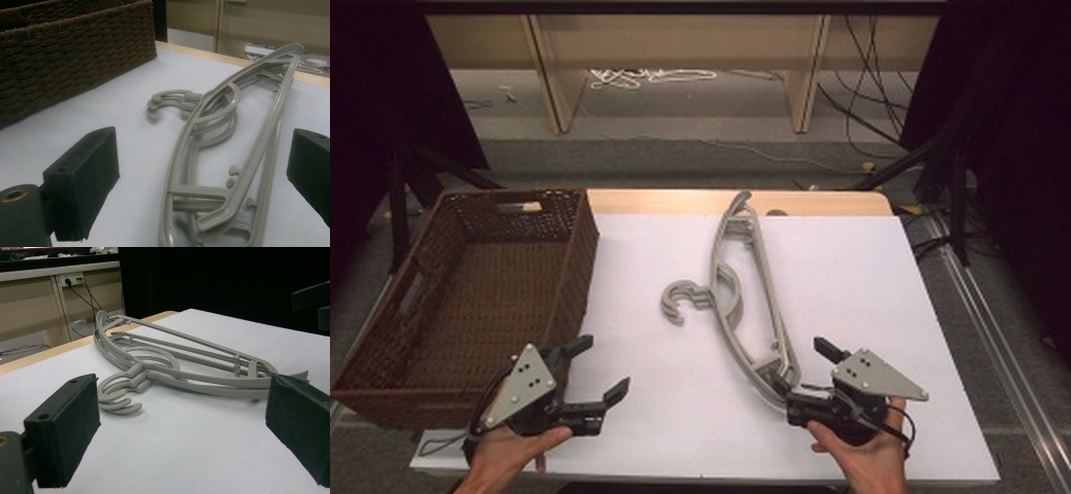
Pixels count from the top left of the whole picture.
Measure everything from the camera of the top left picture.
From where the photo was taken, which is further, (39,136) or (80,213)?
(39,136)

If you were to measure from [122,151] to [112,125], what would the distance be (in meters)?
0.061

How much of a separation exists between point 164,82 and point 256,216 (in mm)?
295

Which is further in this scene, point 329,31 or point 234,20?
point 234,20

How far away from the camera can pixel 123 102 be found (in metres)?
0.379

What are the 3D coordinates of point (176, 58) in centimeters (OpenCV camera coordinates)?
(2.9, -15.5, 52.9)

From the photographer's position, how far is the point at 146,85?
16.62 inches

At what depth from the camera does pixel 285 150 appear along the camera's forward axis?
26.3cm

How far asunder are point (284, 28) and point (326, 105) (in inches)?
55.70

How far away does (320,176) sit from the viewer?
0.077 m

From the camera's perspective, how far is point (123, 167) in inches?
10.39

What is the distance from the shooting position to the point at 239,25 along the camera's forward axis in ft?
5.537

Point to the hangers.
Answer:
[219, 110]

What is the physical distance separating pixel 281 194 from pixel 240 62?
0.393 metres

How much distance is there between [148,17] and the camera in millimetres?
479

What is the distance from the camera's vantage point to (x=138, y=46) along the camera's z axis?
48.2 centimetres

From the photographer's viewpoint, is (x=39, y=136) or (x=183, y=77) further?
(x=183, y=77)

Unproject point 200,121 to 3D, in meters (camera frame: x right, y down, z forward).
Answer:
(0.047, -0.002, 0.291)
